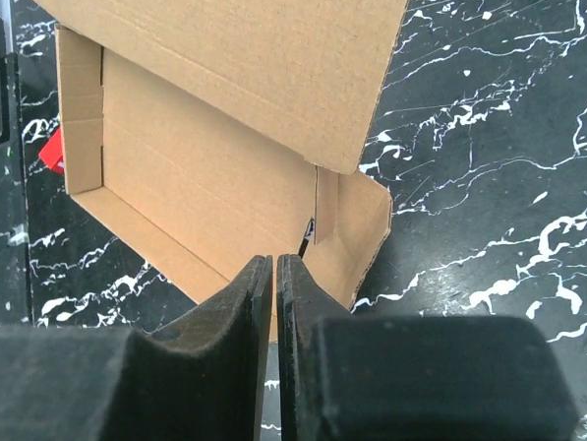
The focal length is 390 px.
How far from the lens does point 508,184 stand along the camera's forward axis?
0.247m

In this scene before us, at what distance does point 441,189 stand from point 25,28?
1.723 feet

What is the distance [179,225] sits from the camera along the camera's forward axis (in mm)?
264

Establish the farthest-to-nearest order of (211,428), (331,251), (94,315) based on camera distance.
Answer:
1. (94,315)
2. (331,251)
3. (211,428)

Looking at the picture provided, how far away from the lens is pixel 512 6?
0.908ft

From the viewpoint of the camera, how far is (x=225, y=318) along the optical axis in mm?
83

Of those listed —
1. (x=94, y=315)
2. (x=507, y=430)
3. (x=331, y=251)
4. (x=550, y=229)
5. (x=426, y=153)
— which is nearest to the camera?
(x=507, y=430)

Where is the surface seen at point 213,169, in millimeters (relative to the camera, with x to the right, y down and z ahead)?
(-47, -30, 230)

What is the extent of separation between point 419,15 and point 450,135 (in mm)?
107

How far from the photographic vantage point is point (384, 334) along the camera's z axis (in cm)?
3.4

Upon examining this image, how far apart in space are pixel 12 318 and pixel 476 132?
0.426m

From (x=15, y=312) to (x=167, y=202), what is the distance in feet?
0.715

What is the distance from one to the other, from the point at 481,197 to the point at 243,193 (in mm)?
154

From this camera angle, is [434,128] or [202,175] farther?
[434,128]

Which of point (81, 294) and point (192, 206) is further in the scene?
point (81, 294)

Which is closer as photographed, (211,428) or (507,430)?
(507,430)

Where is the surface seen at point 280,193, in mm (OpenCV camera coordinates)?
(-7, -14, 203)

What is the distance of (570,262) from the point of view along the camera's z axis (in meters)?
0.225

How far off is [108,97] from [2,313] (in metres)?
0.242

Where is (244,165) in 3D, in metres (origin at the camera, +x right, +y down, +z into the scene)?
(-0.027, -0.030, 0.213)

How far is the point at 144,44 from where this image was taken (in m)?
0.186

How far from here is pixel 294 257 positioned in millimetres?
137

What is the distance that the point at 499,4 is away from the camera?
28.0 centimetres
